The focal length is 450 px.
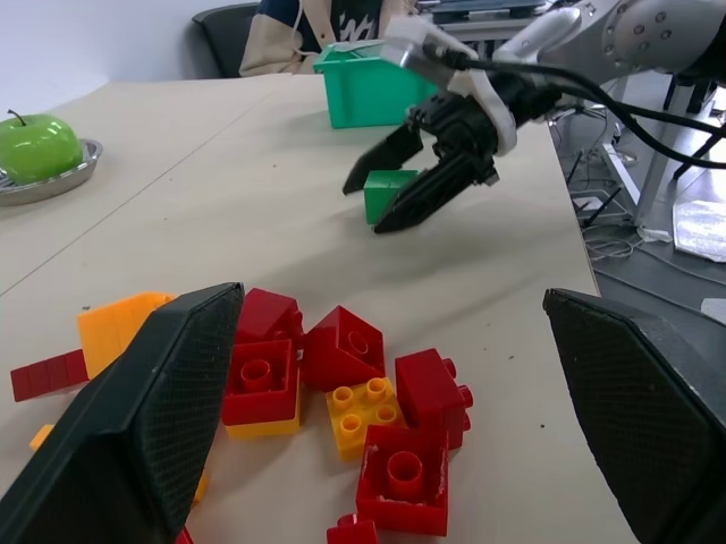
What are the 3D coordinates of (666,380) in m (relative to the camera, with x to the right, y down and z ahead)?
(0.044, 0.016, 0.064)

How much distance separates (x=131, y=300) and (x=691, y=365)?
0.716ft

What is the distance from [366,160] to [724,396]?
33.1 centimetres

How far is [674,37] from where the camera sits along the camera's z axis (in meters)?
0.27

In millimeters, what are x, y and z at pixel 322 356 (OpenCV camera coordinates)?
(-19, 39, 209)

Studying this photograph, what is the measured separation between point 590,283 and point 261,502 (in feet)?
0.74

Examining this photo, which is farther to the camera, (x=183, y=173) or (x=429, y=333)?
(x=183, y=173)

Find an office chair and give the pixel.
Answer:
(234, 28)

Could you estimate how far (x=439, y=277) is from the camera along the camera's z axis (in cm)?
29.6

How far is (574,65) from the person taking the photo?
29.8 cm

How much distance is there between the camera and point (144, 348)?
0.07 metres

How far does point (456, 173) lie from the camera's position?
11.78 inches

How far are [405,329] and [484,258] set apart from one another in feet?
0.29

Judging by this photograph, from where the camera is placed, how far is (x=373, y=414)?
19.6 centimetres

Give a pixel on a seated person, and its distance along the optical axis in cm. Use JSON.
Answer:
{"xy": [323, 26], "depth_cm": 104.2}

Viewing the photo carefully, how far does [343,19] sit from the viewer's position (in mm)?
1044

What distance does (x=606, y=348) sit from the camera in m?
0.08

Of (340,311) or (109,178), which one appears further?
(109,178)

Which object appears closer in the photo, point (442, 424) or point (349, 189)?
point (442, 424)
